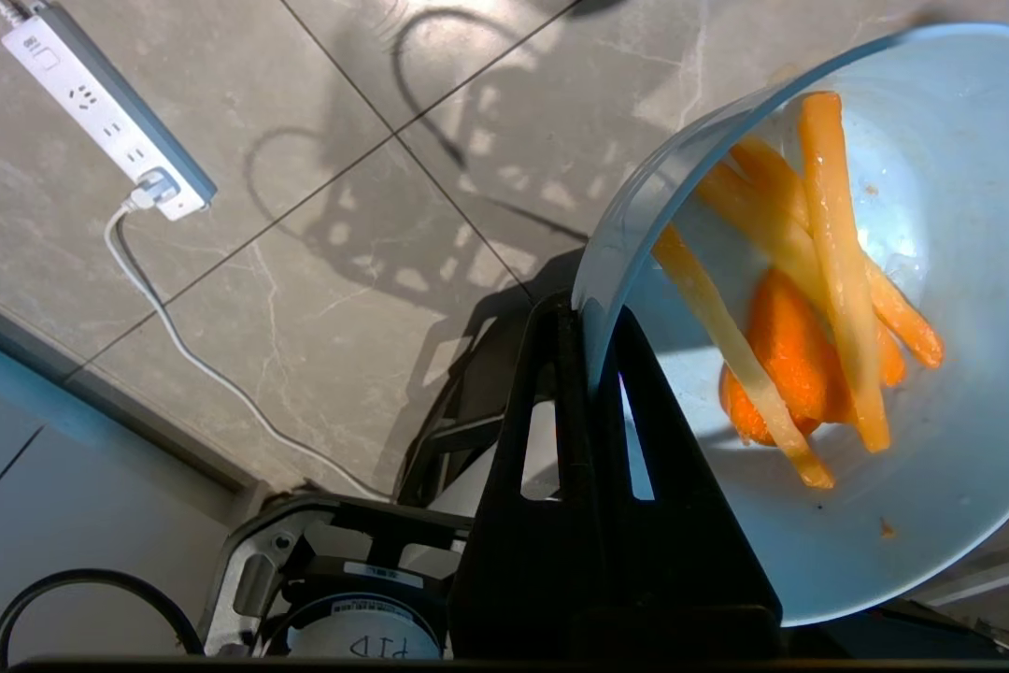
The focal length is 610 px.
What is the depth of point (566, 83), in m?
0.60
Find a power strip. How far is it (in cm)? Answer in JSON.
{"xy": [48, 43], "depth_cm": 56.0}
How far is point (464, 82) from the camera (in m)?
0.60
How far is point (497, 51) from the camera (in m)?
0.58
